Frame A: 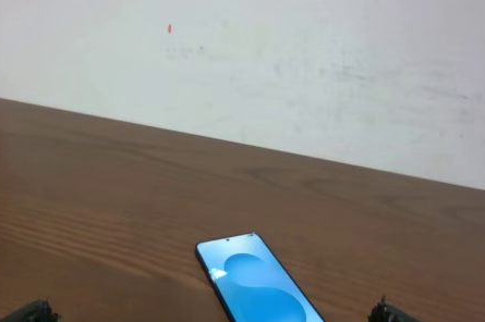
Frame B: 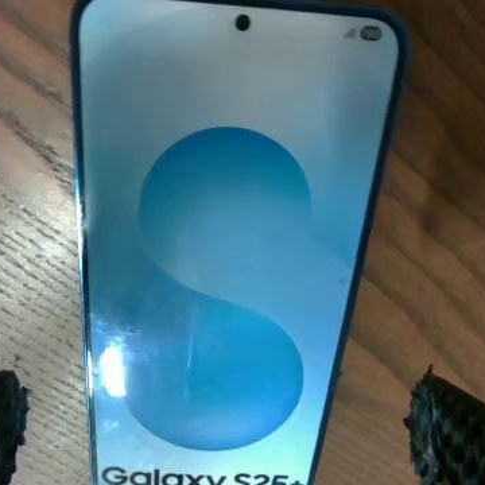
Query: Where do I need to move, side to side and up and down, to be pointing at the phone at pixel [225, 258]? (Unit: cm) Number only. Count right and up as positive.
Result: +0.2, +1.8
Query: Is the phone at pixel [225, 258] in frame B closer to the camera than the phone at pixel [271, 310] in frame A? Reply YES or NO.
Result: YES
